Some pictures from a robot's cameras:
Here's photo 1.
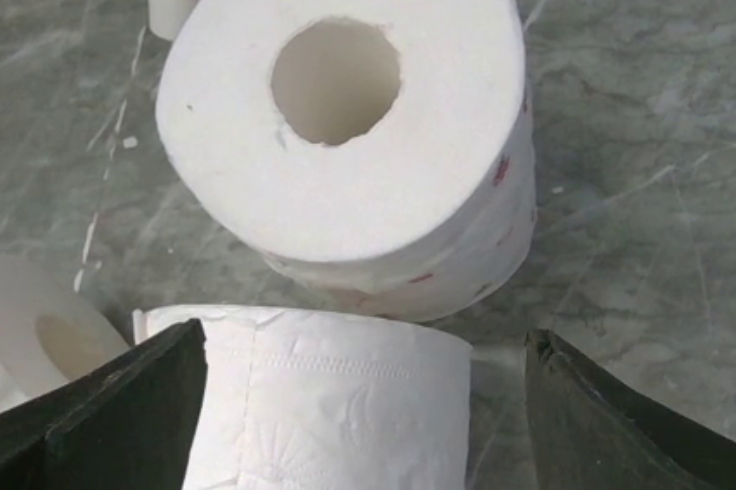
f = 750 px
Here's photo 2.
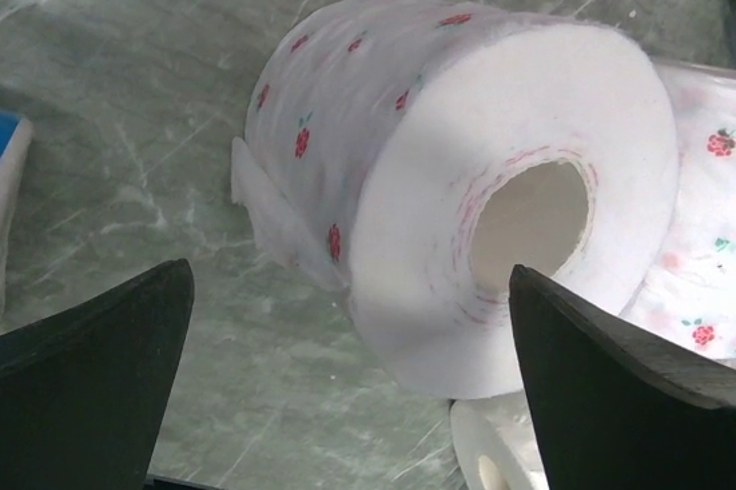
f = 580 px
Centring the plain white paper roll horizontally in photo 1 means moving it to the right.
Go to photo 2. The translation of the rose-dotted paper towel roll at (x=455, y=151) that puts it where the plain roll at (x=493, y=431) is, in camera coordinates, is 4 centimeters right, 13 centimeters down and 15 centimeters forward.
